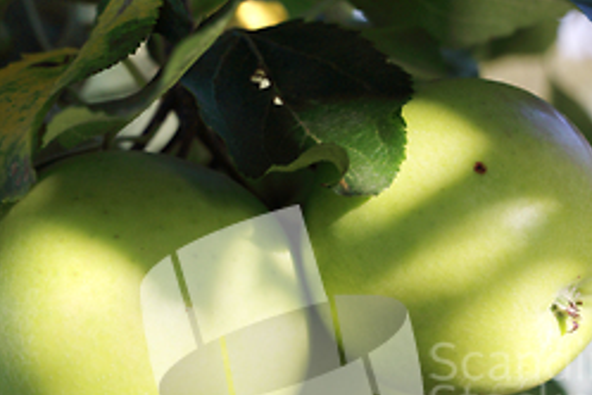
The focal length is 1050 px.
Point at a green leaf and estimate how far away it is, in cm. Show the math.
Pixel: (305, 103)
Edge pixels: (191, 70), (405, 129)
Size in the image = √((405 − 191)² + (129 − 70)²) = 222 px
Physical size ≈ 4.9 cm
Distance = focal length × physical size ÷ size in the image = 1050 × 4.9 ÷ 222 = 23.2 cm
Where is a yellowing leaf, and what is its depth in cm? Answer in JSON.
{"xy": [32, 93], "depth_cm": 21.8}
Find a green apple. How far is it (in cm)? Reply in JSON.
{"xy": [96, 327], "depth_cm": 22.4}
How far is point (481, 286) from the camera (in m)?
0.239
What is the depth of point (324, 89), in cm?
23.3
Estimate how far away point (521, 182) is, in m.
0.237
